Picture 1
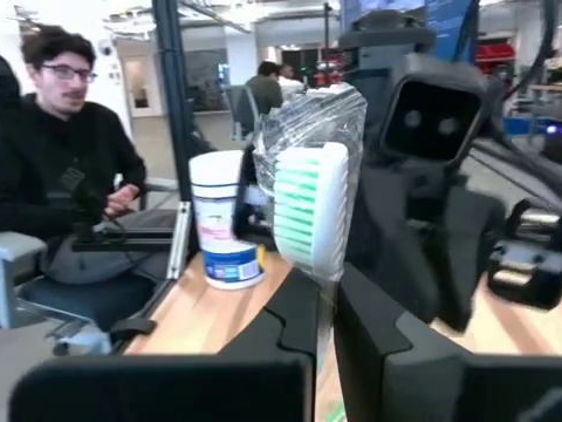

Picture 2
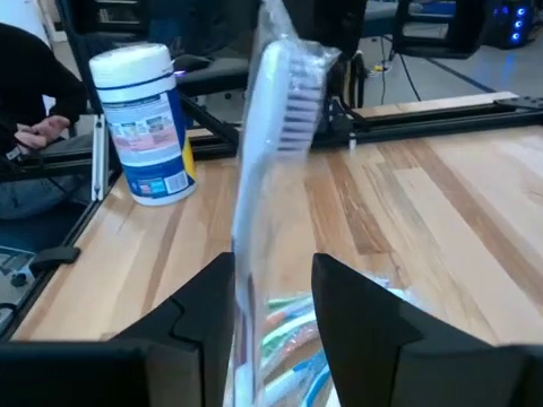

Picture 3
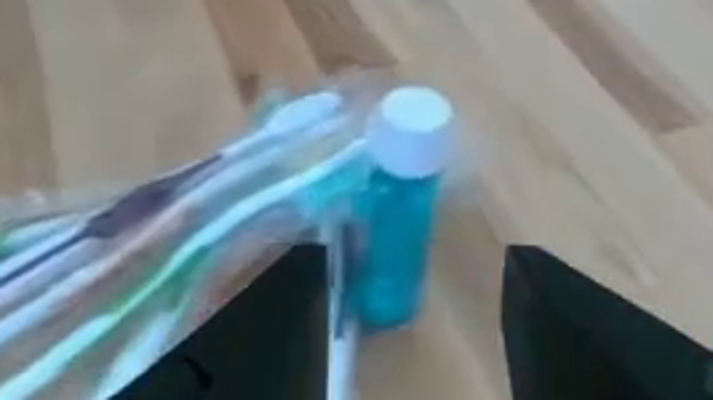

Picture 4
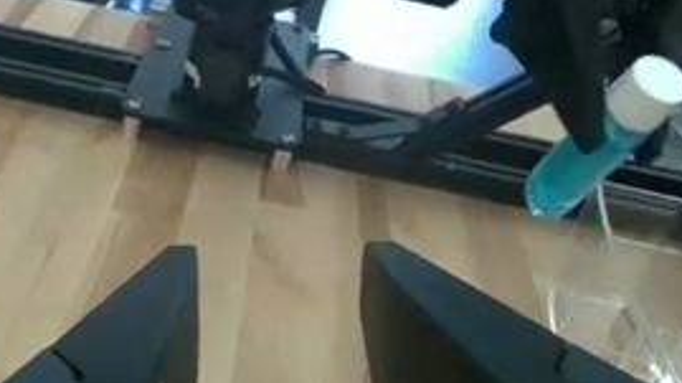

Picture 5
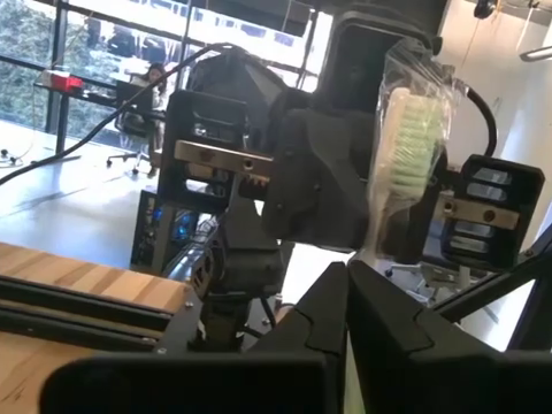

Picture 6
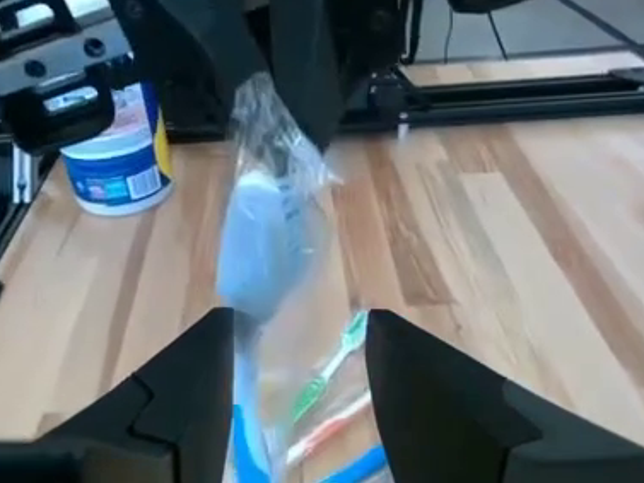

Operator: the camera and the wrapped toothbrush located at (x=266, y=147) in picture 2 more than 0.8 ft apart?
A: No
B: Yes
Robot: A
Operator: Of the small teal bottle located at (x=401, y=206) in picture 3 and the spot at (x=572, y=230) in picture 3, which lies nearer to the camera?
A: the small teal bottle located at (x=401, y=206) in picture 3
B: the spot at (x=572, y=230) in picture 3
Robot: A
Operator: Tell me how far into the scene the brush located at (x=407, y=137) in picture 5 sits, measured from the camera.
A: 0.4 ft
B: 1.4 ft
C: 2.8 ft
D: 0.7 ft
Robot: A
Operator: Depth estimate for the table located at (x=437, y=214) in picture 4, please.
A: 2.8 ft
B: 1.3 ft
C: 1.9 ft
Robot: C
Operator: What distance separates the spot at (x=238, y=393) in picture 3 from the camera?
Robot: 0.2 ft
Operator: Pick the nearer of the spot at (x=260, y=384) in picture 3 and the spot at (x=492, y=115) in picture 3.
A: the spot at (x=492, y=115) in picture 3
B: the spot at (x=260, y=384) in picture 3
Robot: B
